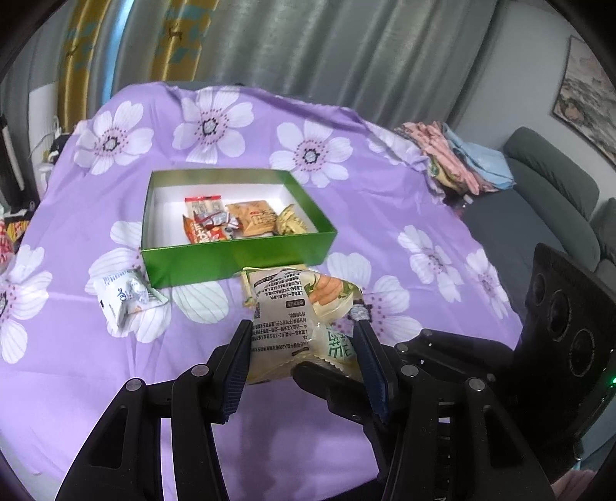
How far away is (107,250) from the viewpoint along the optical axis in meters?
0.261

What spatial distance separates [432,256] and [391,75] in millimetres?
987

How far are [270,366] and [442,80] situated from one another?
157.3 cm

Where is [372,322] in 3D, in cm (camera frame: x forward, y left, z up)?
(33.2, -9.7, -8.6)

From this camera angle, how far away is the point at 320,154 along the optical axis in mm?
634

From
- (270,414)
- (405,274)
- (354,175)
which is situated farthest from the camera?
(354,175)

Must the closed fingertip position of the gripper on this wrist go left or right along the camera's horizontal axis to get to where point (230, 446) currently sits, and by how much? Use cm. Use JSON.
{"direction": "left", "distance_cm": 7.1}

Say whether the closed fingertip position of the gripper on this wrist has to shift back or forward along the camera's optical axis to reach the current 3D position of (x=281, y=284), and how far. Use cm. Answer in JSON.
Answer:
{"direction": "back", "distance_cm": 1.8}

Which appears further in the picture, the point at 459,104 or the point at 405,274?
the point at 459,104

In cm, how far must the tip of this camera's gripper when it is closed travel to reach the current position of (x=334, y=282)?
2.9

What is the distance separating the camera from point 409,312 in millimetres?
372

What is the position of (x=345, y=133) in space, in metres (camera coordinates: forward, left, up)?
(0.626, -0.119, 0.386)

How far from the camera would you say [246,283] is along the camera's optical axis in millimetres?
301

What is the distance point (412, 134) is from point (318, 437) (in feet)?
3.095

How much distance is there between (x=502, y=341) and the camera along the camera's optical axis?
16.50 inches

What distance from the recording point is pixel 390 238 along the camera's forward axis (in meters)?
0.521

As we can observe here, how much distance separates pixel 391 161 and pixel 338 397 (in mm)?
719

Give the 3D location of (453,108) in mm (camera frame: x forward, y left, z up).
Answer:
(1029, -916, 960)

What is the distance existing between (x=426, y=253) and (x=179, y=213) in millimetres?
560

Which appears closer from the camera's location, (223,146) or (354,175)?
(223,146)

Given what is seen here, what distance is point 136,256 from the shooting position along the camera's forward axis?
0.907 feet

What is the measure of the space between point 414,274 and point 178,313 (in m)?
0.430

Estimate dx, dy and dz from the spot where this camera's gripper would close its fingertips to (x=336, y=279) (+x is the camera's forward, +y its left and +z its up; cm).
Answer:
(0.2, -1.7, 2.5)

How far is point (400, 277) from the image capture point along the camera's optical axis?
0.435 metres

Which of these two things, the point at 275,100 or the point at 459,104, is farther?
the point at 459,104

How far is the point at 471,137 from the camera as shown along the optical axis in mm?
1056

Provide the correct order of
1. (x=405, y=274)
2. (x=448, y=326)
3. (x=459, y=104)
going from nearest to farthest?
(x=448, y=326) → (x=405, y=274) → (x=459, y=104)
